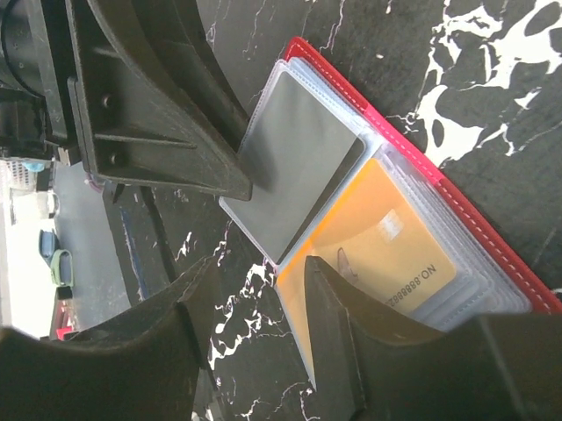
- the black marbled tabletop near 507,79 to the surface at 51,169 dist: 105.3 cm.
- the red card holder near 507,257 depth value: 12.2 cm.
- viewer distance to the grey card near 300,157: 17.7 cm.
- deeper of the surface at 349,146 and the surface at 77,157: The surface at 77,157.
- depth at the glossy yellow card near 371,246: 14.3 cm.
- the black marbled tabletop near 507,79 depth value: 12.2 cm.
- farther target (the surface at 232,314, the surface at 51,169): The surface at 51,169.
